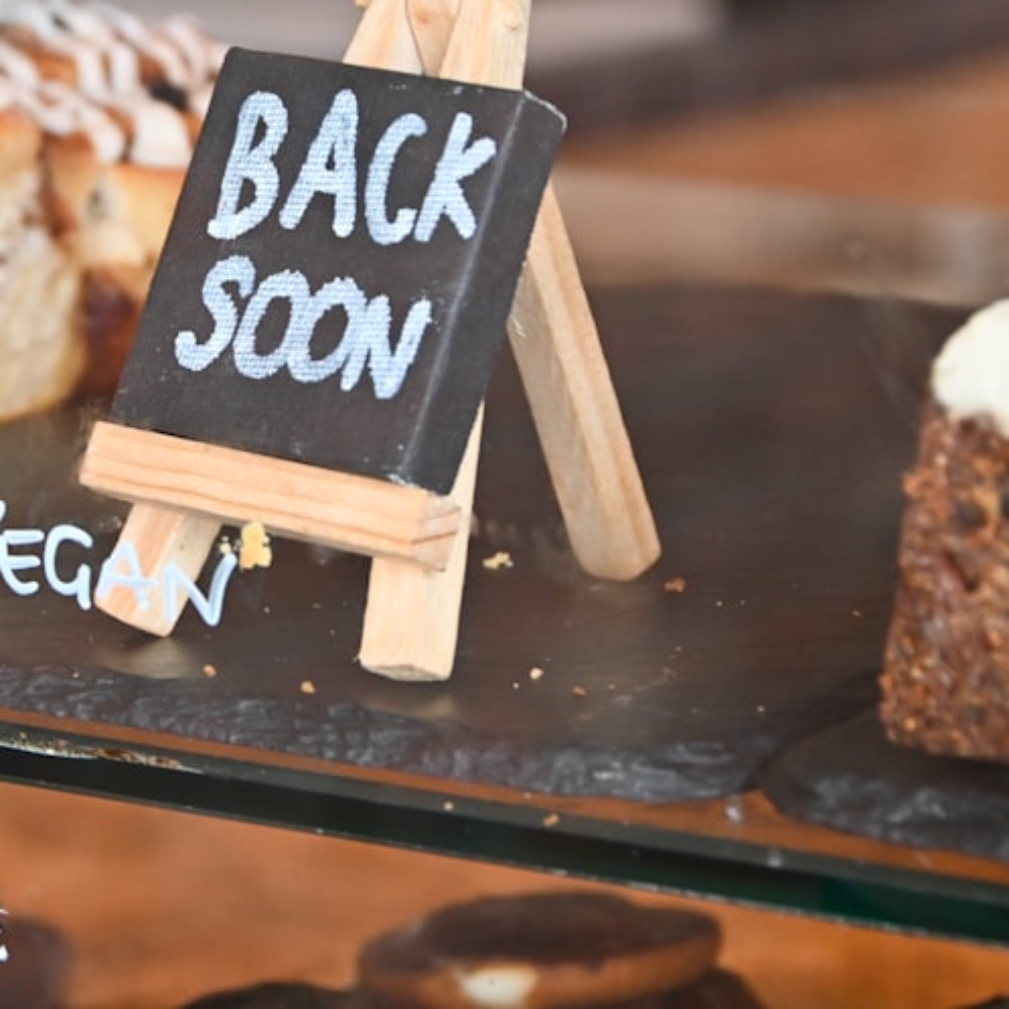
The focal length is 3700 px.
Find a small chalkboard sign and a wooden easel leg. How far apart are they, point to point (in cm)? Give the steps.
Small chalkboard sign: pixel (373, 304), depth: about 58.9 cm
Wooden easel leg: pixel (578, 408), depth: about 62.8 cm
Gap across the image: about 4.0 cm
Depth gap = 62.8 - 58.9 = 3.9 cm
Straight-line distance = sqrt(gap across the image^2 + depth gap^2) = sqrt(4.0^2 + 3.9^2) = 5.6 cm
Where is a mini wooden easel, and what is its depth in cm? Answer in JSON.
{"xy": [550, 347], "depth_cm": 62.2}
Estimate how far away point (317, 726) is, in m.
0.602
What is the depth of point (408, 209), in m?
0.591
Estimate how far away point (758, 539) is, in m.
0.666
